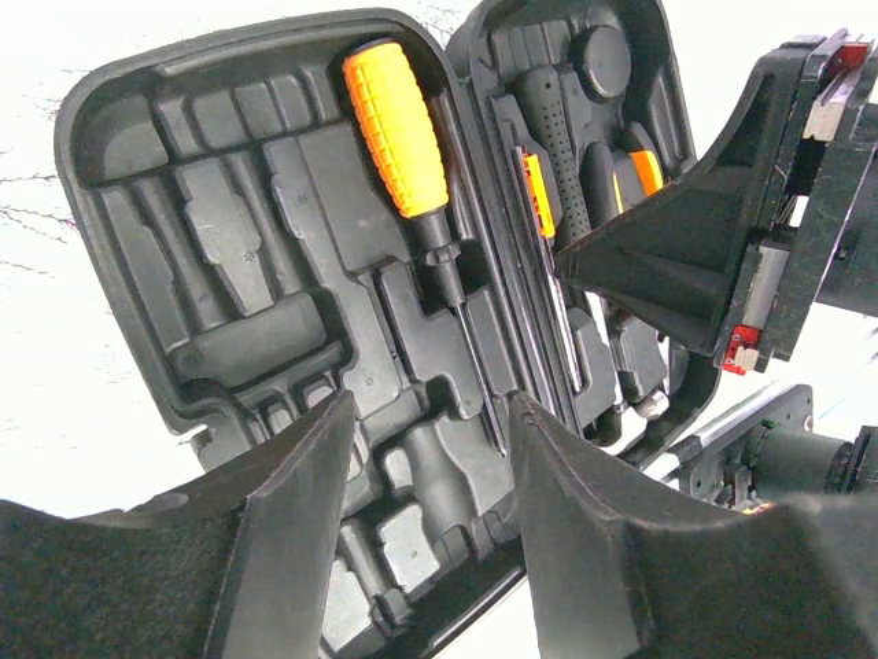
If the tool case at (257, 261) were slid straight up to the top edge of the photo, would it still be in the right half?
no

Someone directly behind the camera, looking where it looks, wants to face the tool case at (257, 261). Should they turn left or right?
left

